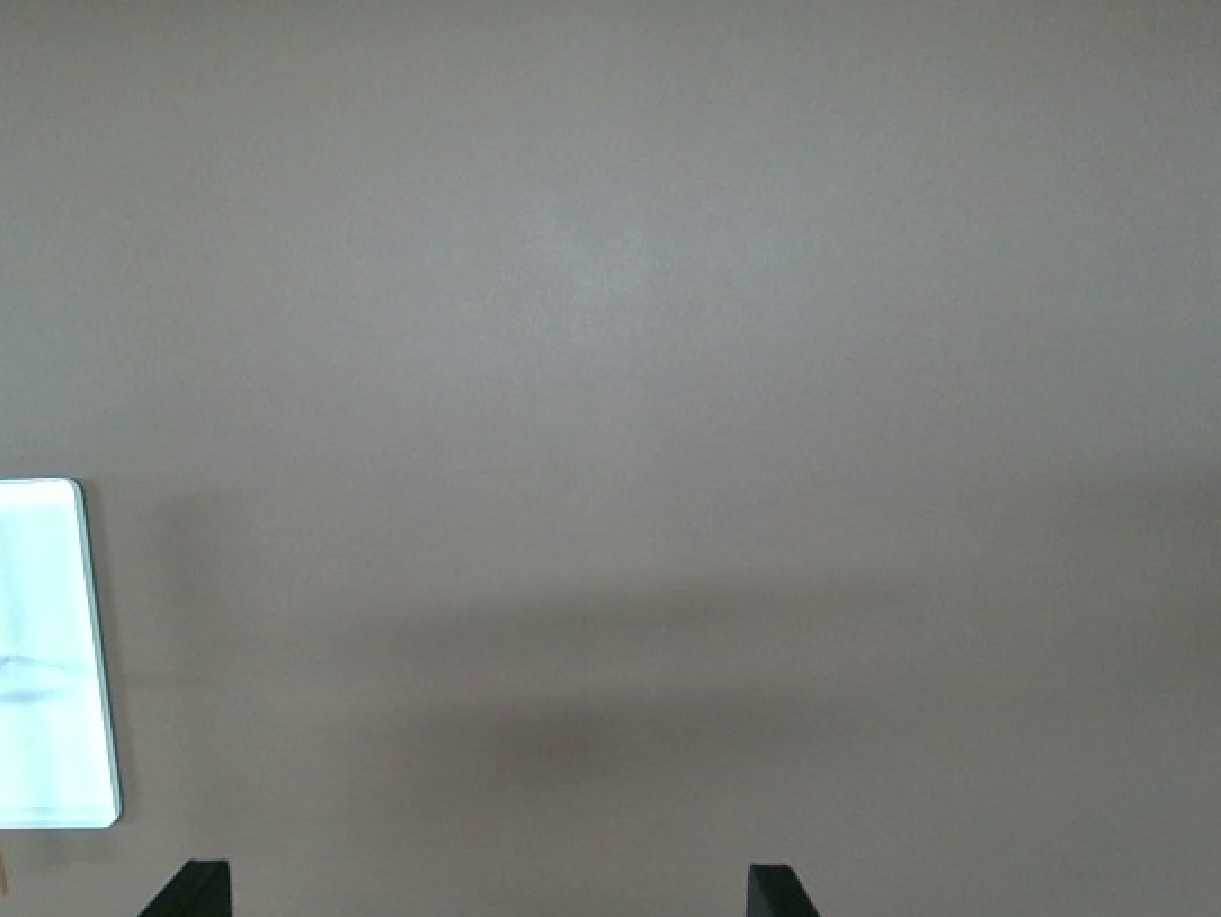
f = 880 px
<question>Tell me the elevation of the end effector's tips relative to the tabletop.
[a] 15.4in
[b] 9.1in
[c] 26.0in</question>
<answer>a</answer>
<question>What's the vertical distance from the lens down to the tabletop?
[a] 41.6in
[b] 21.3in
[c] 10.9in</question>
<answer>b</answer>
